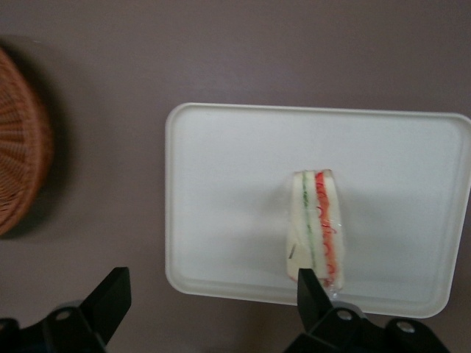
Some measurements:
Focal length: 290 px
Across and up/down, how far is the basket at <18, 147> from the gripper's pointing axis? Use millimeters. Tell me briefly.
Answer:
Move 291 millimetres to the left and 59 millimetres up.
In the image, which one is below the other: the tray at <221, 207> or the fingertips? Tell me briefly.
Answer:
In the image, the fingertips are below the tray at <221, 207>.
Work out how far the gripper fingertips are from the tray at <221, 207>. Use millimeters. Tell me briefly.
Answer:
The tray at <221, 207> lies roughly 228 millimetres from the fingertips.
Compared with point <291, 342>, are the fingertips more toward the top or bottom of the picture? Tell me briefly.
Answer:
The fingertips are closer to the top edge than point <291, 342>.
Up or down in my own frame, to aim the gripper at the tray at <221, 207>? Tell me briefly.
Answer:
Move the gripper down.
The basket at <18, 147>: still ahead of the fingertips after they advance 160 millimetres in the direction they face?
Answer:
yes
